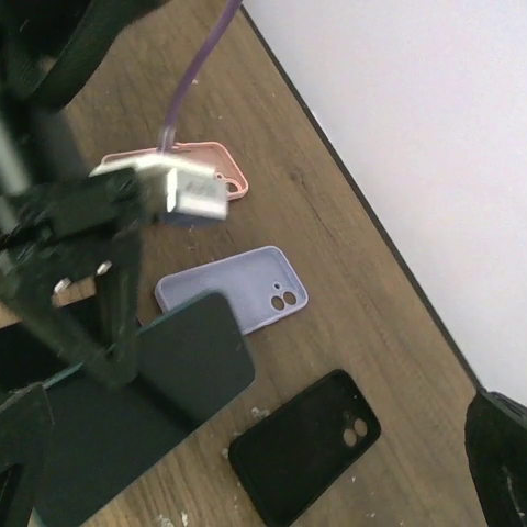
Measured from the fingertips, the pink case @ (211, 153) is 439mm away.
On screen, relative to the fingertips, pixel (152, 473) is lower.
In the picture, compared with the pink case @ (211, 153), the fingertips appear lower.
